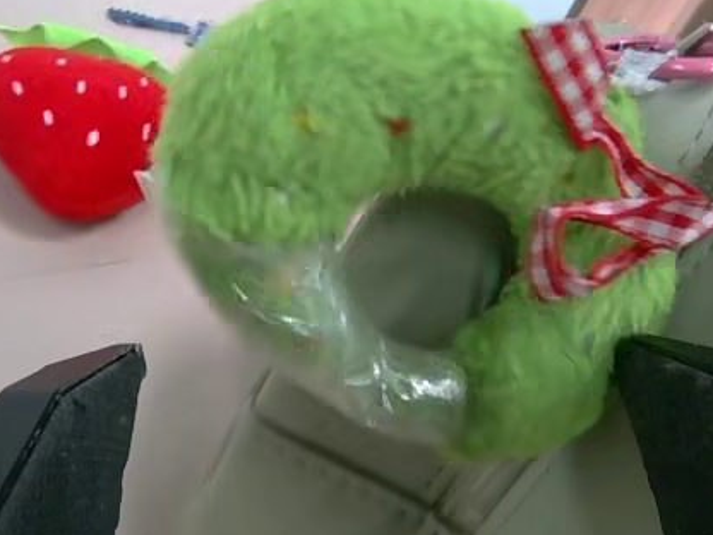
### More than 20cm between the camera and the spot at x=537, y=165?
No.

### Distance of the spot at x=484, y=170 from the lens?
9.7cm.

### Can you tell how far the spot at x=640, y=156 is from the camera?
9.9cm.

